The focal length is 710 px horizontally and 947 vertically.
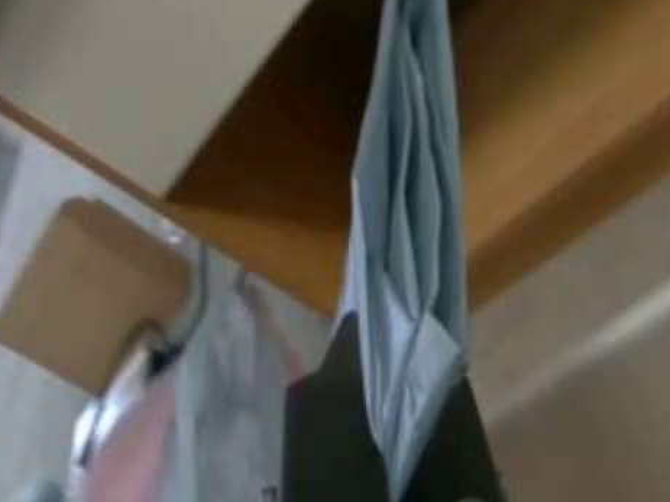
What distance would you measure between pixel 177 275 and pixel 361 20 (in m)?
0.50

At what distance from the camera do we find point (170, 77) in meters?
0.45

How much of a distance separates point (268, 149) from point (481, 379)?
0.764 feet

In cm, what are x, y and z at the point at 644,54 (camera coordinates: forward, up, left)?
(48.7, 10.0, -21.0)

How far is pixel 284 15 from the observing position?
42.8 centimetres

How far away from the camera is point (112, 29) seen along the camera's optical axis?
16.64 inches

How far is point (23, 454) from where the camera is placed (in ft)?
5.19

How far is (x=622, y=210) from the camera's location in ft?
1.75

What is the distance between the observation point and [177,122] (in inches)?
18.65

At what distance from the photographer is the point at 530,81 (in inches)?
22.21

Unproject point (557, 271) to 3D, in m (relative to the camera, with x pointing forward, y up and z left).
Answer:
(0.565, -0.012, -0.177)

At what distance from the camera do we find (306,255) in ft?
1.94

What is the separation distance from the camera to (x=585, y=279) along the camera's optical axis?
0.54 metres

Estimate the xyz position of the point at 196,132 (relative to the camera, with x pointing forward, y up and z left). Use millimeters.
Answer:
(481, 61, 95)

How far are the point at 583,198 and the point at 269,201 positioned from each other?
0.811 ft

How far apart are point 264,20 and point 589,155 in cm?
23.8
